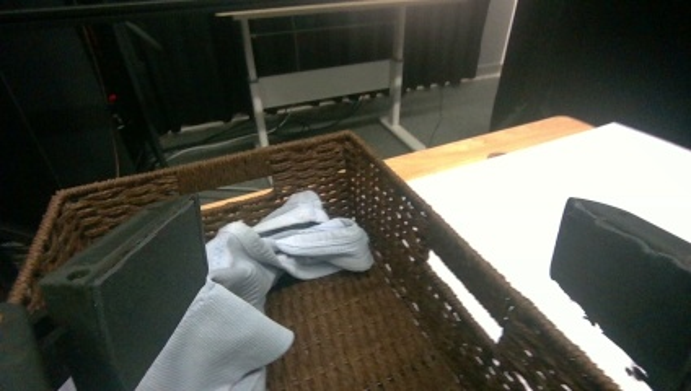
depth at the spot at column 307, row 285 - 34.6 centimeters
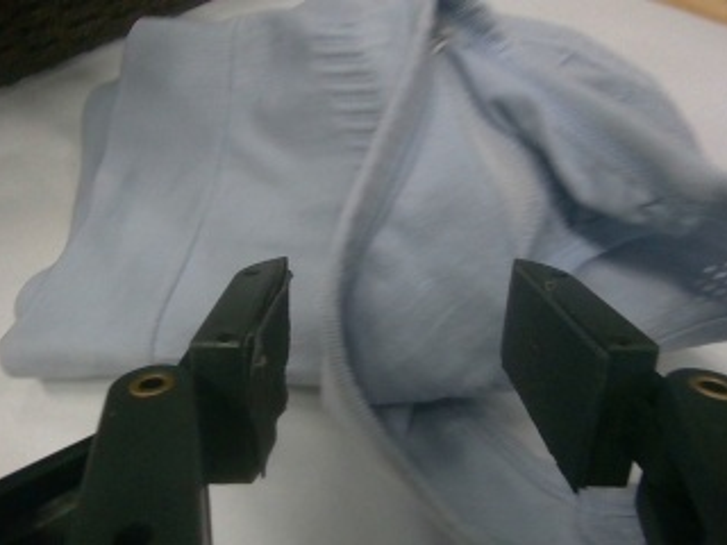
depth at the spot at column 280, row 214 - 15.9 centimeters
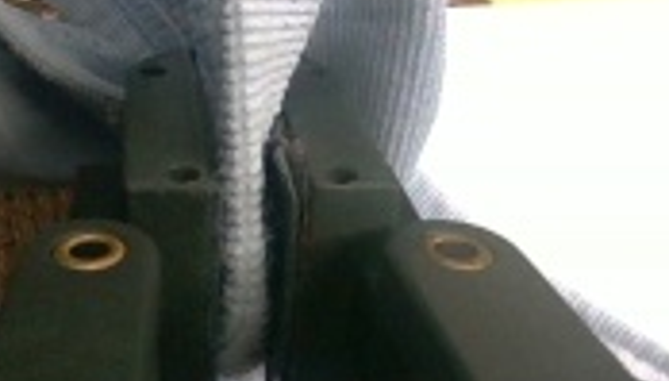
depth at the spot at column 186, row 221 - 8.1 centimeters
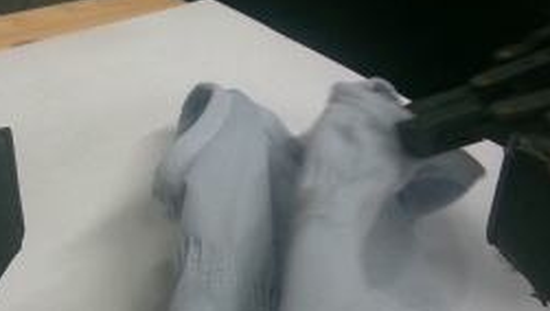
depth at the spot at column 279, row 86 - 47.6 centimeters
